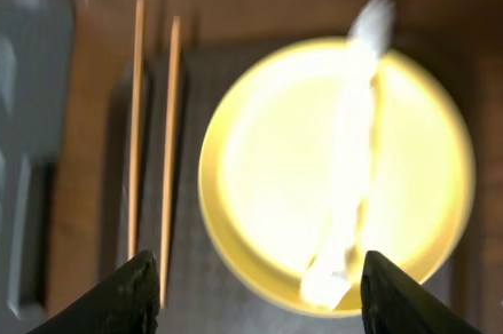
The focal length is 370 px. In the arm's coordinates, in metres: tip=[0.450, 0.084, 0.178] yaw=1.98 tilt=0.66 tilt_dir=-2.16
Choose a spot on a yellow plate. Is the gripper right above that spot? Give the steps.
Yellow plate: at (265, 154)
Going straight down, the gripper lands at: (356, 224)
Offset right in the picture ≈ -0.068 m
Offset up in the picture ≈ 0.050 m
Picture right, in the arm's axes = (cos(yaw), sin(yaw)) = (cos(1.98), sin(1.98)) = (-0.398, 0.917)
Picture up, in the arm's axes = (-sin(yaw), cos(yaw)) = (-0.917, -0.398)
Move = offset right * picture right + offset up * picture up = -0.068 * (-0.398, 0.917) + 0.050 * (-0.917, -0.398) = (-0.019, -0.082) m
Target = tip + move = (0.450, 0.084) + (-0.019, -0.082) = (0.431, 0.002) m
Length of the move = sqrt((-0.019)^2 + (-0.082)^2) = 0.084 m
Lined up (within 0.02 m)? 0.084 >= 0.02, so no
